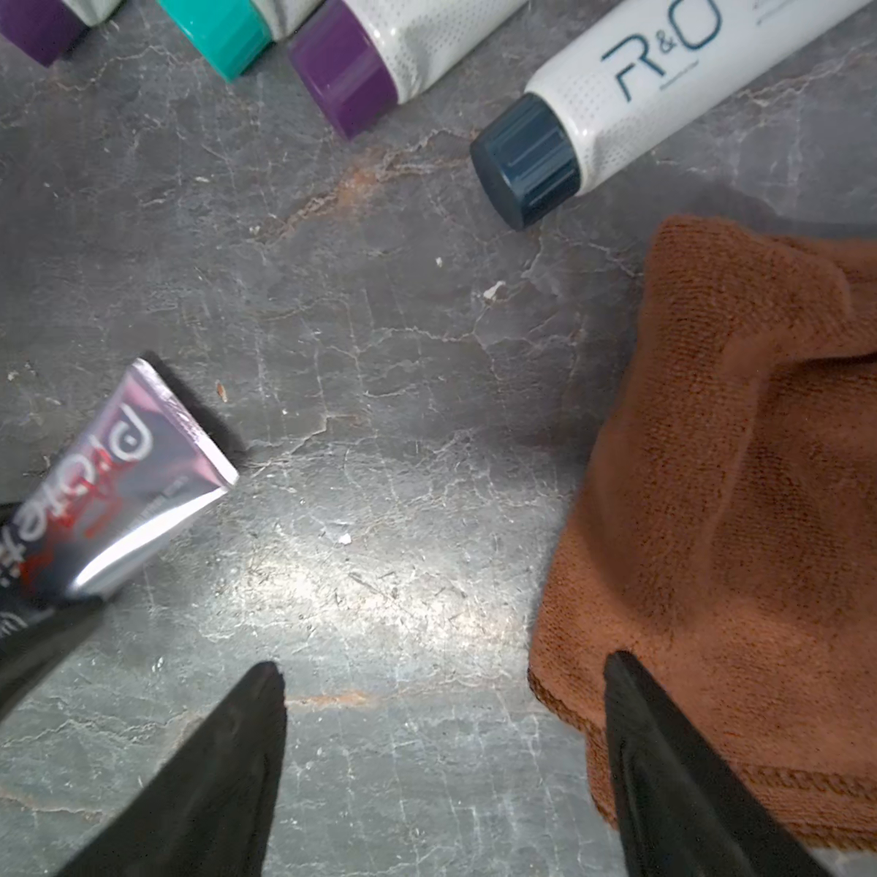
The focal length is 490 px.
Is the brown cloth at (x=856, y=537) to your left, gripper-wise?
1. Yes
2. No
2.
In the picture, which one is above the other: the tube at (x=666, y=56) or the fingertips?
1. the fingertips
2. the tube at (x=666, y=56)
2.
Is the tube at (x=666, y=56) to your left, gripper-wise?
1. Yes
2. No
2.
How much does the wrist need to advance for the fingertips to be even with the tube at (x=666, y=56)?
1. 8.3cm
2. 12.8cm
1.
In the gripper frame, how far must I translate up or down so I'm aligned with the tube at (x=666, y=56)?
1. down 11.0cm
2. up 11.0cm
2.
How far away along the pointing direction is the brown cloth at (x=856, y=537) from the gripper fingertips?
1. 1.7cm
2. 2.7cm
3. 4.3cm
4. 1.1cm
3.
